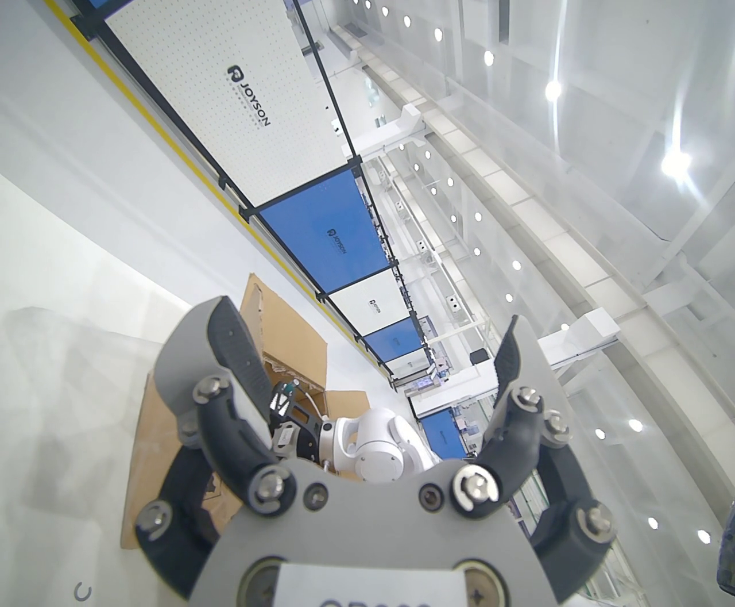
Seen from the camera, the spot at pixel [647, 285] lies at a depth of 182.2 in.
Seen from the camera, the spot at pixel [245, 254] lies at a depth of 89.6 in.
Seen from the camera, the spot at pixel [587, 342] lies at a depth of 198.9 in.
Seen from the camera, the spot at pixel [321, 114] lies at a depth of 82.4 in.
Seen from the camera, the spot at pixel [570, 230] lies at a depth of 223.4 in.
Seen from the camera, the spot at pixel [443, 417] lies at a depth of 261.5 in.
